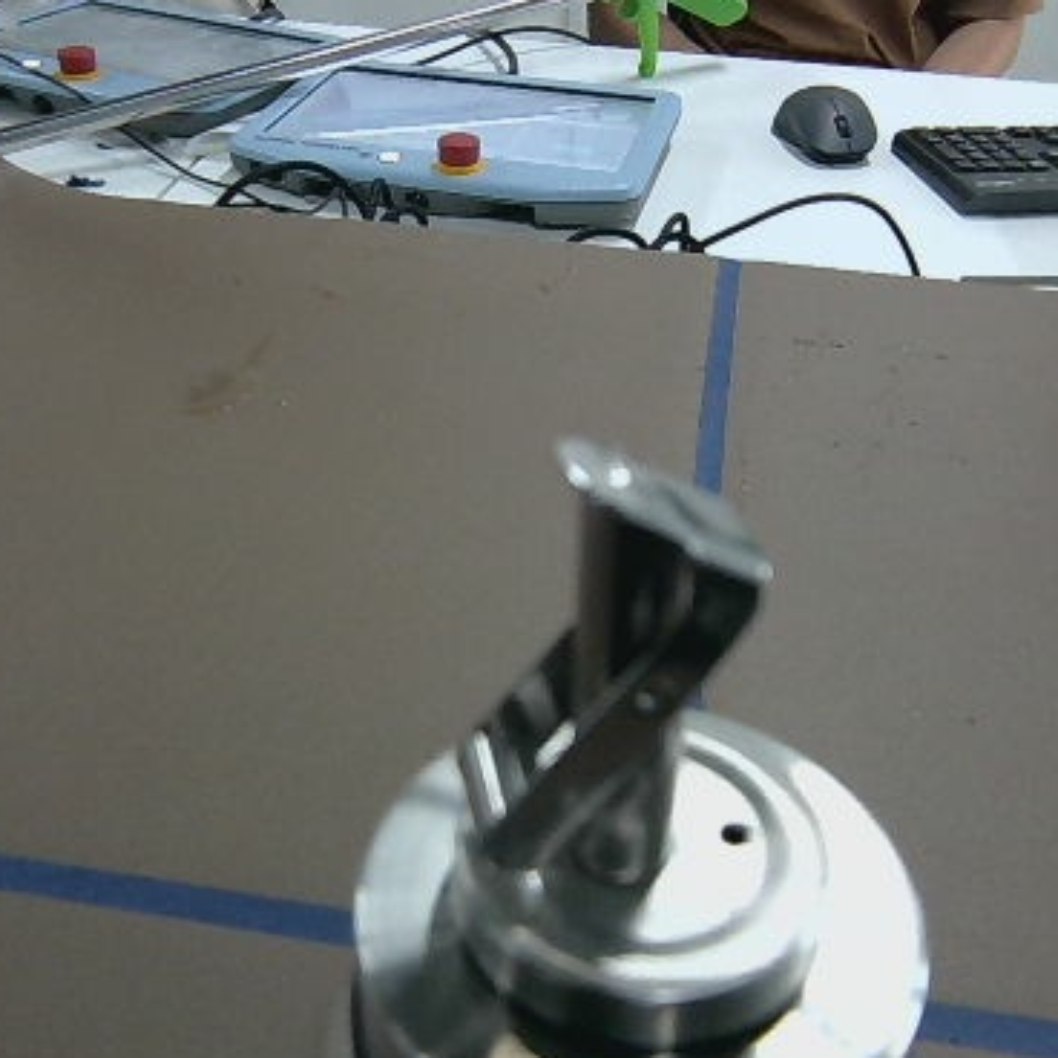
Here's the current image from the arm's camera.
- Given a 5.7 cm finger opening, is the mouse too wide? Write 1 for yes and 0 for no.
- 1
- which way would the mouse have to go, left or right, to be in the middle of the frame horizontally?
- left
